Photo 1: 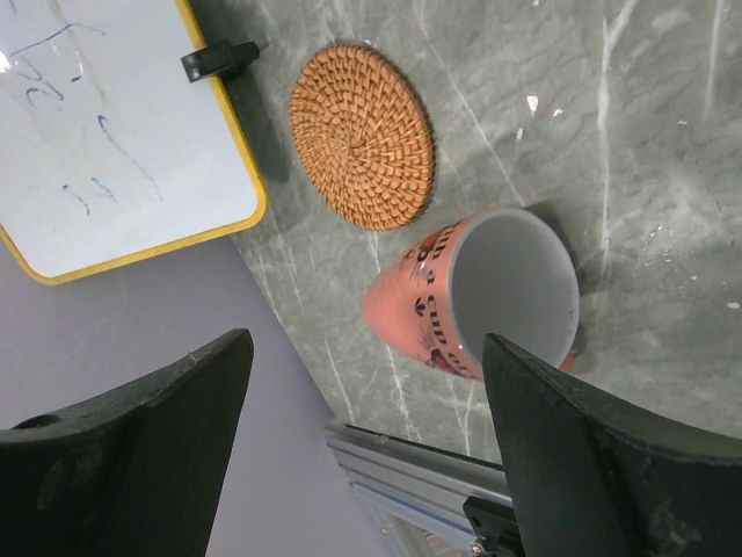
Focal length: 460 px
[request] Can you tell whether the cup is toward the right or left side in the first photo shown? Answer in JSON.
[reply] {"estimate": "right"}
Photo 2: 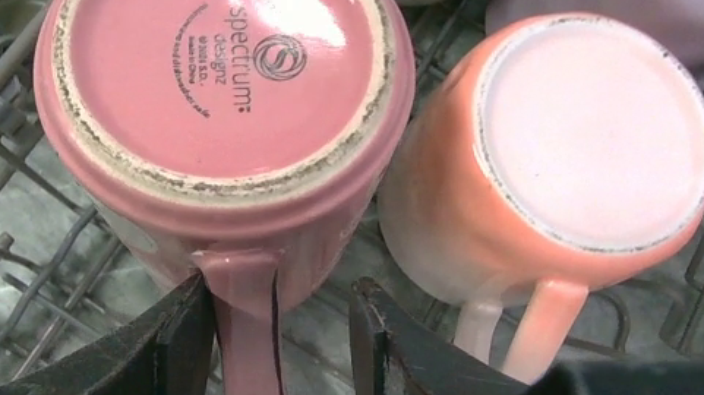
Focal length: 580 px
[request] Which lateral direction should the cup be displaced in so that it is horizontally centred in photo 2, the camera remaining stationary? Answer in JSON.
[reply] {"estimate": "left"}
